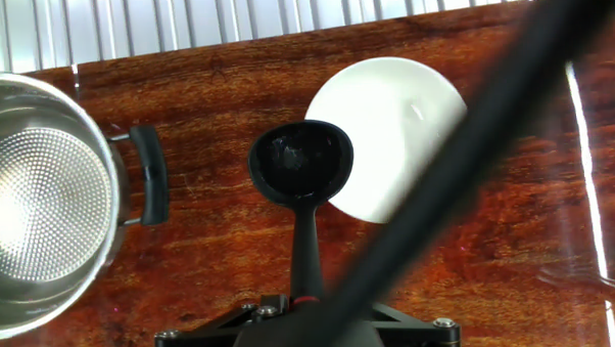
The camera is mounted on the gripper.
**How far is pixel (131,51) from me, looking through this camera (centimetres)?**
Roughly 60.5 cm.

**Compute the depth of pixel (12,41) in camera coordinates. Report lengths in centimetres.**
Roughly 60.9 cm.

**How far back from the lens is pixel (134,71) (centimetres)?**
Roughly 60.2 cm.

